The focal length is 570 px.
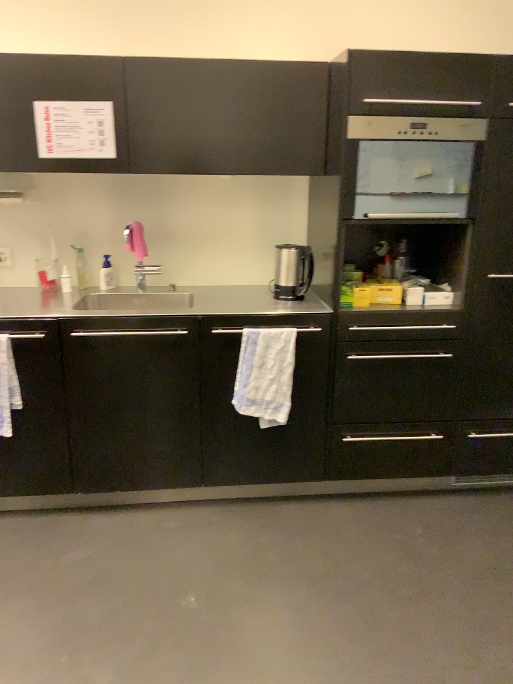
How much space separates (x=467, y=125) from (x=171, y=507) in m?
2.02

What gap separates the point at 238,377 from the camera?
2.35 meters

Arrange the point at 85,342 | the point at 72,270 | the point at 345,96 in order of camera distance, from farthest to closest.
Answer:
the point at 72,270, the point at 85,342, the point at 345,96

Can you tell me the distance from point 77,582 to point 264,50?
7.73 ft

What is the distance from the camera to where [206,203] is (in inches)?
109

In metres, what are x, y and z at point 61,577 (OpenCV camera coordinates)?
(-0.71, 0.89, 2.08)

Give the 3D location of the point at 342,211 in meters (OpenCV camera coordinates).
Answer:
(0.34, -0.49, 2.25)

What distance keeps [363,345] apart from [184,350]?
758 millimetres

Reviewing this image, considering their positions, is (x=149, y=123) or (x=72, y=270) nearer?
(x=149, y=123)

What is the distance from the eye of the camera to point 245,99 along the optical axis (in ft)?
7.62

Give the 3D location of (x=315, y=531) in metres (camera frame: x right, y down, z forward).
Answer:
(0.25, 0.83, 2.38)

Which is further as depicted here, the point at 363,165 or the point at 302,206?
the point at 302,206

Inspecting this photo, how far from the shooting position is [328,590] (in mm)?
2031

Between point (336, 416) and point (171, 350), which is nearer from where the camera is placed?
point (171, 350)

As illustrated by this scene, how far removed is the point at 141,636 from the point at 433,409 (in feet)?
4.94

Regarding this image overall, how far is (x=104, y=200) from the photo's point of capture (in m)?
2.72

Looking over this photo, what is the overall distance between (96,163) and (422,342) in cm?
156

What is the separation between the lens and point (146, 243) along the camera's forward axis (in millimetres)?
2791

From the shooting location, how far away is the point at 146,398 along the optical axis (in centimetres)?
237

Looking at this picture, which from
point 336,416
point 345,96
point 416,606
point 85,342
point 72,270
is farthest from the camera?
point 72,270

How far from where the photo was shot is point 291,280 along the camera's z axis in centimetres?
250

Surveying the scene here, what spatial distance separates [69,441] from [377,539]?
1.34 m

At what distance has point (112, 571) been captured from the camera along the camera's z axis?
6.94 ft
